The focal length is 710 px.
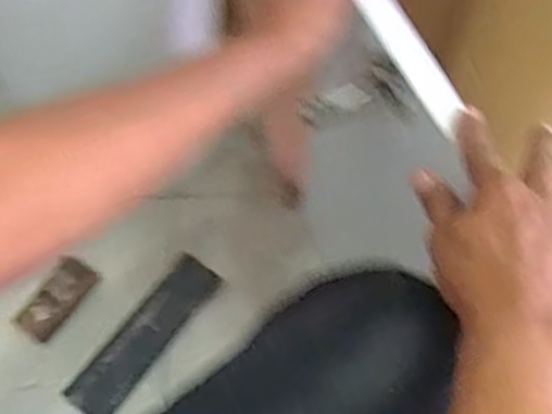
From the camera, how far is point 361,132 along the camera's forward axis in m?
0.872

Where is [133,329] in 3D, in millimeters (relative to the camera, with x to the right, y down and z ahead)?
(-167, 144, 836)

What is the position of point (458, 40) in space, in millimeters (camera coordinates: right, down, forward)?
(212, -193, 821)

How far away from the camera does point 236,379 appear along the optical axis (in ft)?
1.366

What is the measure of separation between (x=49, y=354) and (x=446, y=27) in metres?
0.607

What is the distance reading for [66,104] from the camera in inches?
16.38

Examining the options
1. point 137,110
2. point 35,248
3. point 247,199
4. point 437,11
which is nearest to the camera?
point 35,248

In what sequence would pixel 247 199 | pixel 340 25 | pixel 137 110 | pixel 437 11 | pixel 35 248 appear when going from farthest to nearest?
pixel 247 199 > pixel 437 11 > pixel 340 25 > pixel 137 110 > pixel 35 248

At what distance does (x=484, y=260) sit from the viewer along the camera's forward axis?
382 millimetres

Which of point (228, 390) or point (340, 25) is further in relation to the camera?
point (340, 25)

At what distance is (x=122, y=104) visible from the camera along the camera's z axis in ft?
1.419

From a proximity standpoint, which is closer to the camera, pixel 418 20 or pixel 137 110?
pixel 137 110

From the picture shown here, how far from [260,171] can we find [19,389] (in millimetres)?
391

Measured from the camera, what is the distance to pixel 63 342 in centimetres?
86.8

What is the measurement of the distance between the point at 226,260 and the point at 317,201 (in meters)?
0.144

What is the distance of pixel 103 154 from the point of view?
1.349ft

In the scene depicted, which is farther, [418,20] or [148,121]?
[418,20]

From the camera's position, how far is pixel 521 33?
76.8cm

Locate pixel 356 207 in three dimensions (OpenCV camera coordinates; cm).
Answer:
(10.4, 0.0, 90.6)

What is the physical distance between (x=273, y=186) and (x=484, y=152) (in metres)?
0.487

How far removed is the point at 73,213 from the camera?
389 mm

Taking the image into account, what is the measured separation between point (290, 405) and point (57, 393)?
0.527m
